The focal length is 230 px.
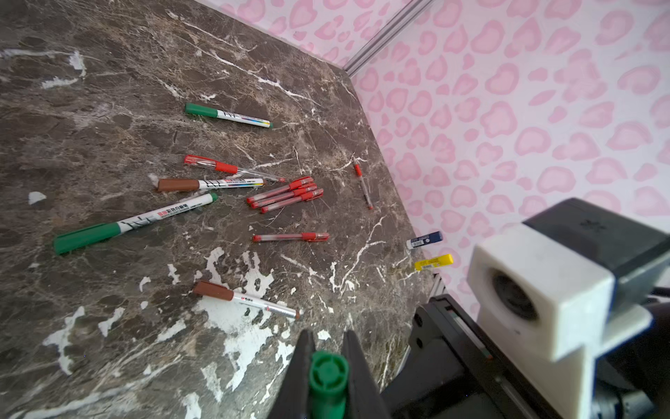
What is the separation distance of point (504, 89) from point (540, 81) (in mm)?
71

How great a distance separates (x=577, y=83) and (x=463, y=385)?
75.3cm

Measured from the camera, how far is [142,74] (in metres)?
0.284

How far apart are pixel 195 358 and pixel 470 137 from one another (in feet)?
2.556

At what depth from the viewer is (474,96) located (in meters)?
0.652

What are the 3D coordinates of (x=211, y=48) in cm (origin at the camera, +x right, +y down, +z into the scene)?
(-18.5, -24.3, 37.9)

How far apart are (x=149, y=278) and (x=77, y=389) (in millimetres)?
83

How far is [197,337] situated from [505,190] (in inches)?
30.66

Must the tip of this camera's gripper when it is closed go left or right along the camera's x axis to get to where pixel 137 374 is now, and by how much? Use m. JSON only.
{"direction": "left", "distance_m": 0.158}

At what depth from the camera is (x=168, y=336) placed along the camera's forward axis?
221 millimetres

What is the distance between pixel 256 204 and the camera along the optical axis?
13.16 inches

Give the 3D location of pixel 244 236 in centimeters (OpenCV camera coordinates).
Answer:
(-10.9, 3.5, 31.2)

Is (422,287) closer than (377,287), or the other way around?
(377,287)

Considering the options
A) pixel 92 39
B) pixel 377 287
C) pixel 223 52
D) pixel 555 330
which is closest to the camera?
pixel 555 330

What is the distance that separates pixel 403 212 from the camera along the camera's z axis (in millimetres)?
742

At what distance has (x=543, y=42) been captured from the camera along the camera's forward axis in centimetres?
55.8

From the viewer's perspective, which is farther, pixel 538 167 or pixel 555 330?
pixel 538 167

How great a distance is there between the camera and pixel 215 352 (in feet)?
0.803

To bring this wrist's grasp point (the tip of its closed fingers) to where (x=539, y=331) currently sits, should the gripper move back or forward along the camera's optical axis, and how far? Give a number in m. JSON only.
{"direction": "back", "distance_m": 0.017}

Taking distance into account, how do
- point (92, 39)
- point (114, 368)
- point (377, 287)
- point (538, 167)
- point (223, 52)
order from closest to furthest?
point (114, 368) < point (92, 39) < point (223, 52) < point (377, 287) < point (538, 167)

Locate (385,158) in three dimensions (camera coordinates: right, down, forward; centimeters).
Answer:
(20.7, -16.7, 82.7)

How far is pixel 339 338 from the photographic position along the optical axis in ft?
1.233

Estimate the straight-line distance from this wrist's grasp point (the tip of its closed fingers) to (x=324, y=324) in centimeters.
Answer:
29.2

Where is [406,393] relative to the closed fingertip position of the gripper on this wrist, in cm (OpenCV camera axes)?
(4.1, 3.5, 2.3)

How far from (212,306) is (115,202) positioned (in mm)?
134

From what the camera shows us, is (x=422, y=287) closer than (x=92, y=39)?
No

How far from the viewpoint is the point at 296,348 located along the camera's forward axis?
0.082m
